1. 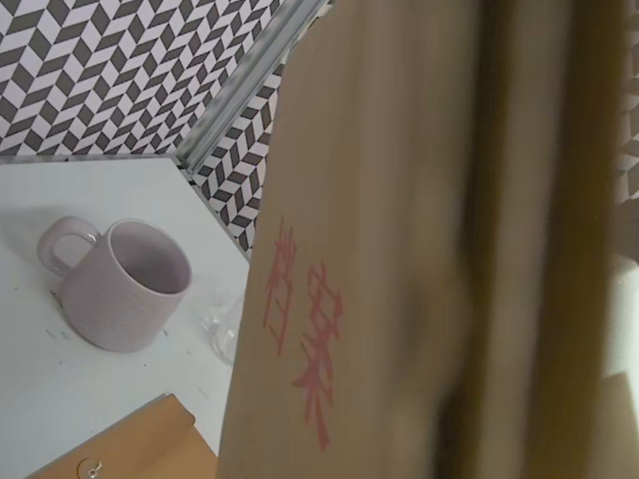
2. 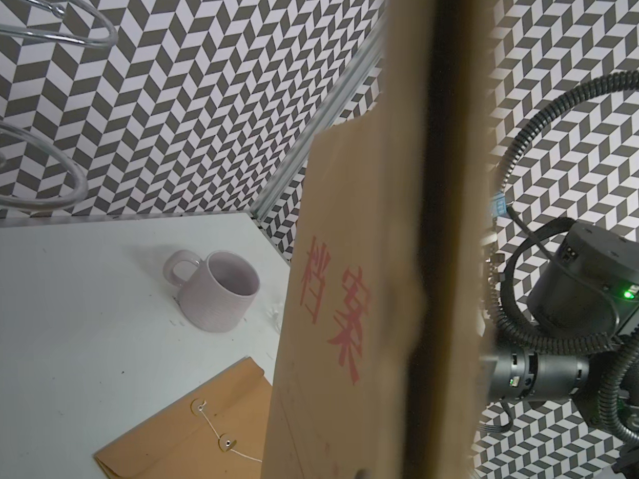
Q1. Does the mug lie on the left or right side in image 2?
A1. left

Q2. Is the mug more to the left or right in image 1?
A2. left

